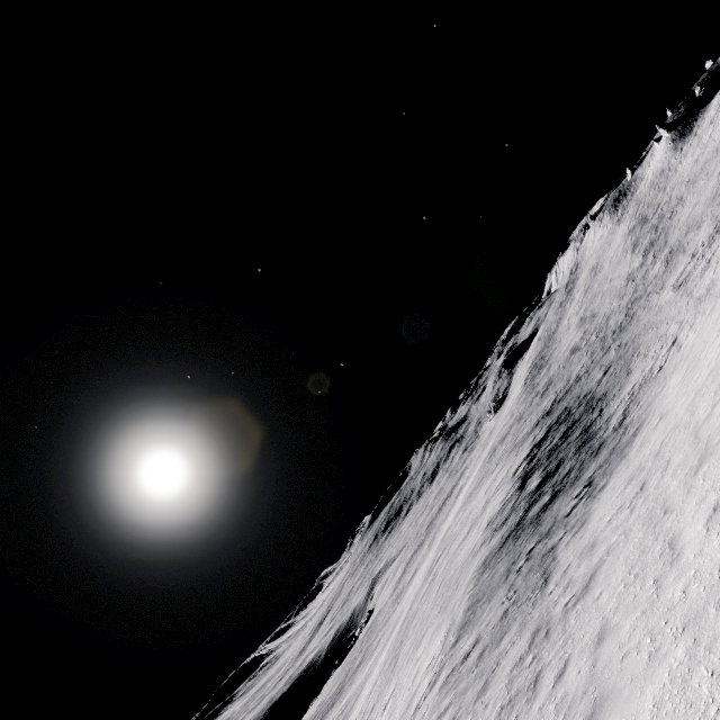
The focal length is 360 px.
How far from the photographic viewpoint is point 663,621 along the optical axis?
536 centimetres

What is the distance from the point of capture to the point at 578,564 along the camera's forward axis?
401 inches

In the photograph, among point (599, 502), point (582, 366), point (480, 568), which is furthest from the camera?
point (582, 366)

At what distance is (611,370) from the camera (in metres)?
28.3

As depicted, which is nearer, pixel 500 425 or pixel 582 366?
pixel 582 366

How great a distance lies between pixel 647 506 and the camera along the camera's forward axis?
8906 millimetres

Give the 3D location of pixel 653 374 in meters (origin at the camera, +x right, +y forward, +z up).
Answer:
(15.70, 19.28, -0.75)

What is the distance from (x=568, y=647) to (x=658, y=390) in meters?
13.7

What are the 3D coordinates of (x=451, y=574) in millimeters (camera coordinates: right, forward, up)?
(6307, 24766, -14743)

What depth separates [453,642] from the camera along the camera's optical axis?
14.6 m

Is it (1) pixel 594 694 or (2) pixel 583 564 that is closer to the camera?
(1) pixel 594 694

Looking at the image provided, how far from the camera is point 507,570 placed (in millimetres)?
15367

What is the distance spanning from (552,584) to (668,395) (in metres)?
9.06

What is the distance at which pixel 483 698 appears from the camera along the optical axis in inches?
372

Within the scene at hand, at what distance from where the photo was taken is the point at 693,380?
1244cm

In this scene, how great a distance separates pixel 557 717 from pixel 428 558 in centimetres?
5687

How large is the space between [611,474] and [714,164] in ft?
156

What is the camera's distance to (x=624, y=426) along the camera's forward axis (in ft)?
55.4

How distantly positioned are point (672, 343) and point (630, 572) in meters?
18.0

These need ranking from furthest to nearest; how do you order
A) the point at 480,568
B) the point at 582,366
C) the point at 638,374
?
1. the point at 582,366
2. the point at 638,374
3. the point at 480,568

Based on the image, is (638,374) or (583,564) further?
(638,374)

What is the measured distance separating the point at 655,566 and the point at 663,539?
2.39 feet

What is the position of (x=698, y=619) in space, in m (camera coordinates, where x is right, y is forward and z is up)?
(4.44, 4.73, -3.41)
